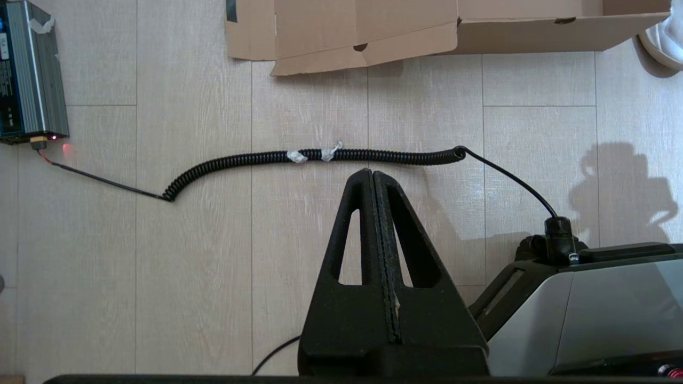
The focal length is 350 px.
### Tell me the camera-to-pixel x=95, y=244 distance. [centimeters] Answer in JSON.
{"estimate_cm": 61.3}

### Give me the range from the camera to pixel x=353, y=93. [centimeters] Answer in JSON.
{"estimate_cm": 61.6}

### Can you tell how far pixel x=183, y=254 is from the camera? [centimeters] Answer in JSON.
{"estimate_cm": 61.2}

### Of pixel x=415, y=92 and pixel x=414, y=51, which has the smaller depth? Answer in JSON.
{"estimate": "pixel x=414, y=51"}

